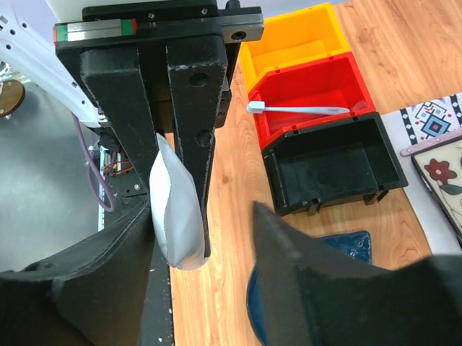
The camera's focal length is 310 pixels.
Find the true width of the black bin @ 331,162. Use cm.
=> 12.1 cm
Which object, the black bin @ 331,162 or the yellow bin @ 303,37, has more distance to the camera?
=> The yellow bin
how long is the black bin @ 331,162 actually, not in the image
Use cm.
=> 18.0 cm
